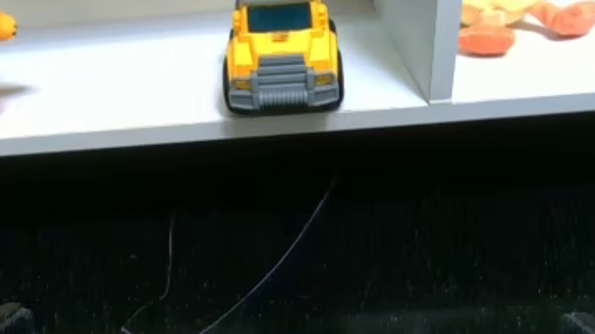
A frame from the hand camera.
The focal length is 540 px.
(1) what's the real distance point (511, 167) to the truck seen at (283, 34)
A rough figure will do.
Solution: Looks like 23 cm.
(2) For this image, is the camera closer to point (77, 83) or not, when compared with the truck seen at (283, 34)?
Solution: no
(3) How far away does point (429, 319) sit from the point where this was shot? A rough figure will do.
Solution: Estimated at 30 cm.
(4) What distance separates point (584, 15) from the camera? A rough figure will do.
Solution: It's 37 cm away.
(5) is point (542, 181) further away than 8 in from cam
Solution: yes
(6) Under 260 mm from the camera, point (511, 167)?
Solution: no
